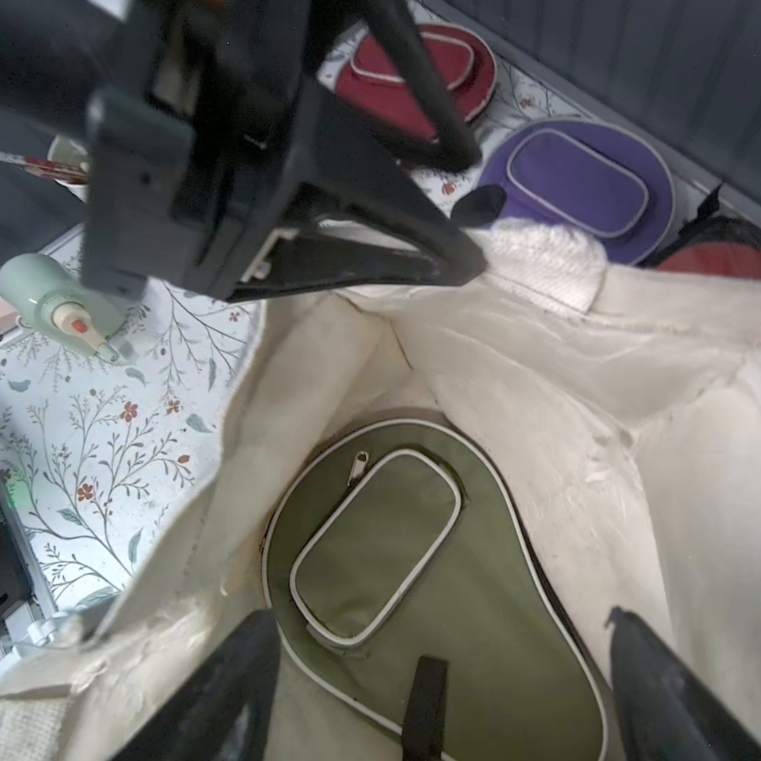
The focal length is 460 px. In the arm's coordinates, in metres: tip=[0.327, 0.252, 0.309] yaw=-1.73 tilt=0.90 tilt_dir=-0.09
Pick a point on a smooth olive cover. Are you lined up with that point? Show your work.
Smooth olive cover: at (377, 543)
Going straight down, the gripper lands at: (482, 616)
Error right in the image ≈ -0.078 m
Error up in the image ≈ 0.046 m
Image right, in the arm's axes = (cos(yaw), sin(yaw)) = (cos(-1.73), sin(-1.73)) = (-0.159, -0.987)
Image up, in the arm's axes = (-sin(yaw), cos(yaw)) = (0.987, -0.159)
Move = error right × image right + error up × image up = -0.078 × (-0.159, -0.987) + 0.046 × (0.987, -0.159) = (0.058, 0.070) m
New position = tip + move = (0.327, 0.252) + (0.058, 0.070) = (0.385, 0.322) m
Length of the move = √(0.058² + 0.070²) = 0.091 m
Lined up (within 0.02 m)? 0.091 ≥ 0.02, so no
